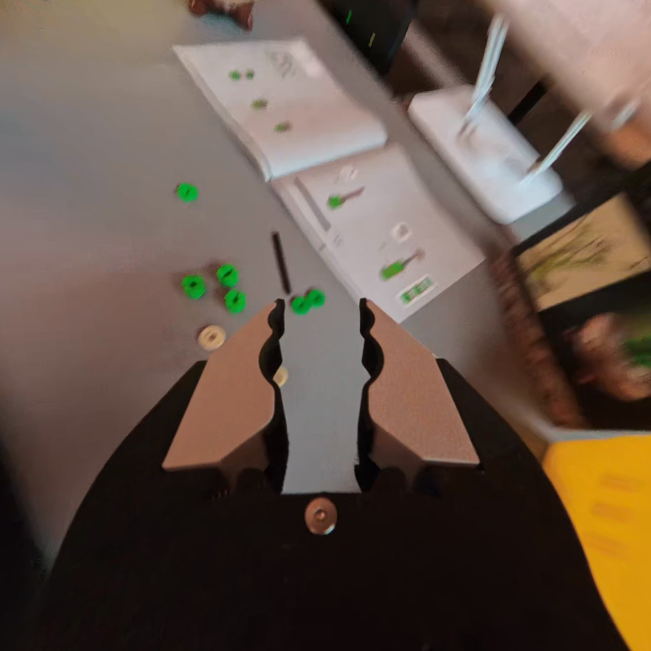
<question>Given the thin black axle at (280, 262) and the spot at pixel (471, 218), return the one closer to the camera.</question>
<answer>thin black axle at (280, 262)</answer>
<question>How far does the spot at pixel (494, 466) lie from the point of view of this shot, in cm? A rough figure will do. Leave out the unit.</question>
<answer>6</answer>
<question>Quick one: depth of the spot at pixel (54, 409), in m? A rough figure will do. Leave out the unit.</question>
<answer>0.17</answer>
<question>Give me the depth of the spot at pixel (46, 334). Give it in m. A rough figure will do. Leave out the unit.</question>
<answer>0.18</answer>
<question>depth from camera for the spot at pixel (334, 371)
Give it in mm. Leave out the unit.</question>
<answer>231</answer>
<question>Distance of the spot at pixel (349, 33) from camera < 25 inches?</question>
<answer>Yes</answer>
